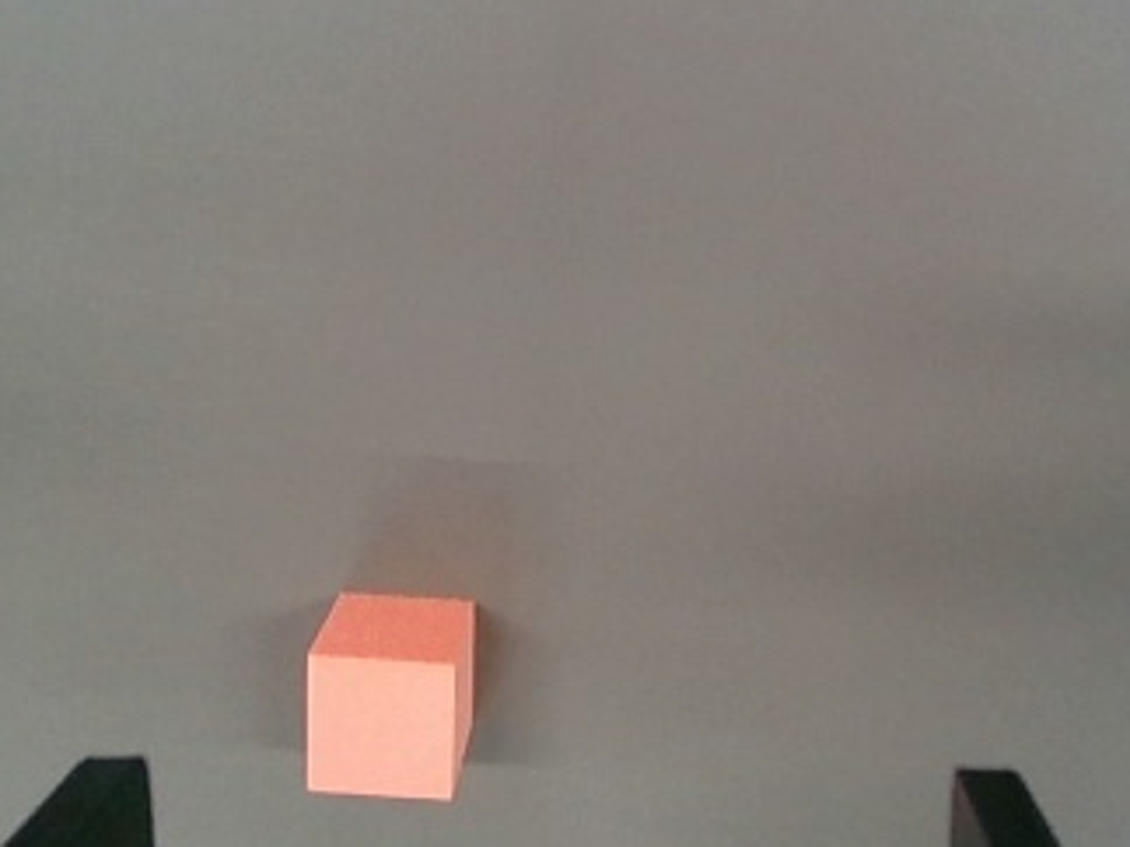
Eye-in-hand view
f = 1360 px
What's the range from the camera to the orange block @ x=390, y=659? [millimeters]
554 millimeters
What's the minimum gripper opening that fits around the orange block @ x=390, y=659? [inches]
2.6 inches
